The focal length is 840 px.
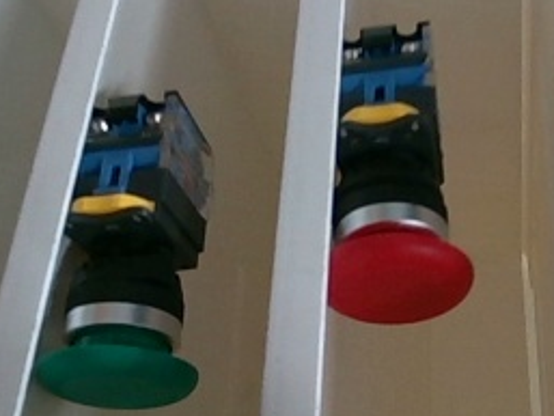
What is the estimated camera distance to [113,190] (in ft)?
0.681

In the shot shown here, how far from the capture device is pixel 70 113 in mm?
220

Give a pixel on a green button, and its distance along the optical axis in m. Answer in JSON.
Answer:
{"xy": [115, 369], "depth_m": 0.194}

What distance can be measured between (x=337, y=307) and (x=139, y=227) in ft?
0.172

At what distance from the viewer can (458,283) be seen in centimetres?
19.8

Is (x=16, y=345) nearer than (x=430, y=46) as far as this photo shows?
Yes

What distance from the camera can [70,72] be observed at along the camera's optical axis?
227 millimetres

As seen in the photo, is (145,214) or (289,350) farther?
(145,214)

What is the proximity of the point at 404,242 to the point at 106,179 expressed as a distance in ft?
0.248

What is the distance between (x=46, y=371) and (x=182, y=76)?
0.118 meters

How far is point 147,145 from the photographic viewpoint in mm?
214

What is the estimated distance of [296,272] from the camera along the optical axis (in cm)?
18.1

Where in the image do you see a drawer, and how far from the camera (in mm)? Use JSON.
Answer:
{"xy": [289, 298], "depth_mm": 178}

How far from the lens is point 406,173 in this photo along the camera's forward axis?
205 mm

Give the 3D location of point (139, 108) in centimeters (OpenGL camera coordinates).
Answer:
(-3.6, 2.6, -22.1)

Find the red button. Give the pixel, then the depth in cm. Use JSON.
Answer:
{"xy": [395, 272], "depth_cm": 19.7}

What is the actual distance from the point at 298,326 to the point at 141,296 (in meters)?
0.044

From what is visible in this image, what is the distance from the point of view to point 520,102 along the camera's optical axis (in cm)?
33.2

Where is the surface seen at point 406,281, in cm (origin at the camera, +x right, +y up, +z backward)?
(3.1, -1.7, -19.9)

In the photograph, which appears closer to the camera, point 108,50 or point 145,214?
point 145,214
